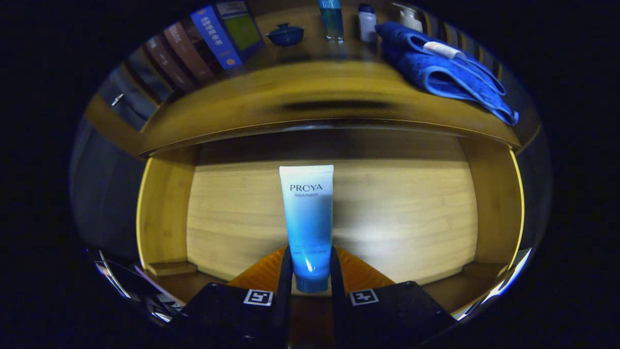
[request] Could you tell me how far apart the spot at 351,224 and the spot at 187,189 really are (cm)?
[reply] Close to 34.4 centimetres.
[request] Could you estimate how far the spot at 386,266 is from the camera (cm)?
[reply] 20.0 centimetres, roughly.
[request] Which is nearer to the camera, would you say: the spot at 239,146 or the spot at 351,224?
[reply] The nearer one is the spot at 351,224.
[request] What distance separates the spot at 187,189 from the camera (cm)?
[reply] Roughly 29.5 centimetres.
